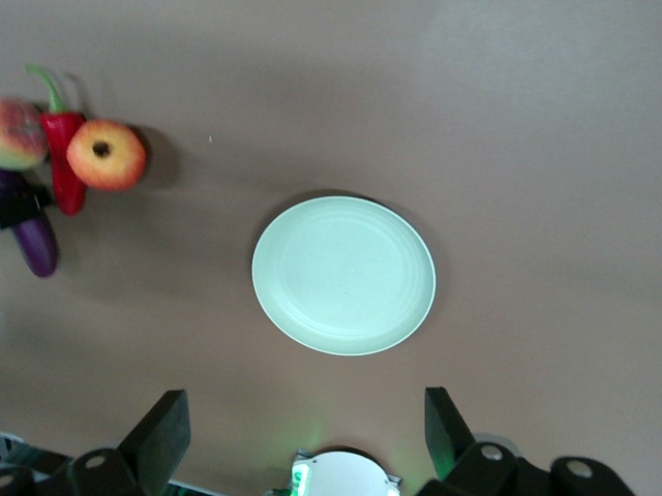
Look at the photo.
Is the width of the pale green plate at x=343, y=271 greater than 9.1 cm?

Yes.

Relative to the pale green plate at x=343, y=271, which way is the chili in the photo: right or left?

left

